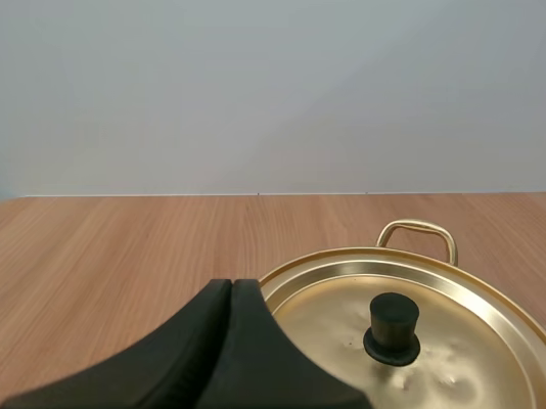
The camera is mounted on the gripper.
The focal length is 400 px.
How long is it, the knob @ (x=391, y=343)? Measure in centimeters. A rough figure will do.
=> 3 centimetres
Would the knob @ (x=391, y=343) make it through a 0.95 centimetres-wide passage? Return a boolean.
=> false
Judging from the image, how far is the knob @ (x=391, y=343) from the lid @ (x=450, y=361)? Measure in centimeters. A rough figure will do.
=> 3 centimetres
